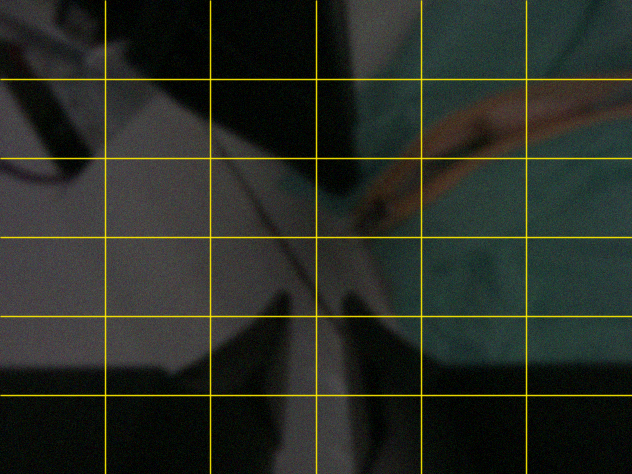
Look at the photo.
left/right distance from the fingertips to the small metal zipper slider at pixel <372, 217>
Maybe 23 mm right.
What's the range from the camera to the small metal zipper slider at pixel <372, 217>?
Roughly 153 mm.
